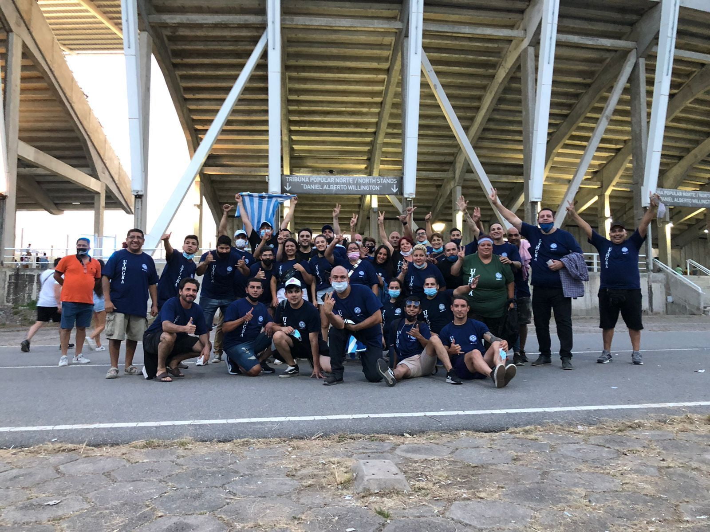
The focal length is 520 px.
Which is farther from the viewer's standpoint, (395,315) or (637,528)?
(395,315)

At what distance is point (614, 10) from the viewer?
1772cm

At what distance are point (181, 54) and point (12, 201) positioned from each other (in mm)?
7835

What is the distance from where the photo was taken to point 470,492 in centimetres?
257

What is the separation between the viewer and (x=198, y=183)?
2392cm

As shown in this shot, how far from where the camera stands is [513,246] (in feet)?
22.4

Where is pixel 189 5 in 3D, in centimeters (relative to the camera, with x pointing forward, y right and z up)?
(1642, -526, 831)

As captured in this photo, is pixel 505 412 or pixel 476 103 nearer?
pixel 505 412

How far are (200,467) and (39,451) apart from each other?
1156mm

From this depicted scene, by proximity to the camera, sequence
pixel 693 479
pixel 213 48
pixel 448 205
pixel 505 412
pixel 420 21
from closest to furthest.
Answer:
pixel 693 479
pixel 505 412
pixel 420 21
pixel 213 48
pixel 448 205

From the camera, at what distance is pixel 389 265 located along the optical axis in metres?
7.79

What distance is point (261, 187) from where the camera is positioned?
84.8 ft

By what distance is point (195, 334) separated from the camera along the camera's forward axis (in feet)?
19.5

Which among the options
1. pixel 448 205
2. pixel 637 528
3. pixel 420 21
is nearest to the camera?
pixel 637 528

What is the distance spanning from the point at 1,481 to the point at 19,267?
16.6m

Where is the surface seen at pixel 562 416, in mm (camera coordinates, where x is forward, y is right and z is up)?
(4098, 1648, -1200)

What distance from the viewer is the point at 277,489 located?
103 inches

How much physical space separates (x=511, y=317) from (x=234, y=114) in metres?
17.4

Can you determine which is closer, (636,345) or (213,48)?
(636,345)

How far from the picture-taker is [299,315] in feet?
20.0

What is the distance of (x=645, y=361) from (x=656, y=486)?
4.90 meters

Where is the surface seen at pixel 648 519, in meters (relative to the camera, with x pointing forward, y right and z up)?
(2.27, 1.29, -1.12)

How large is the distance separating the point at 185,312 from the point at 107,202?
31.5m
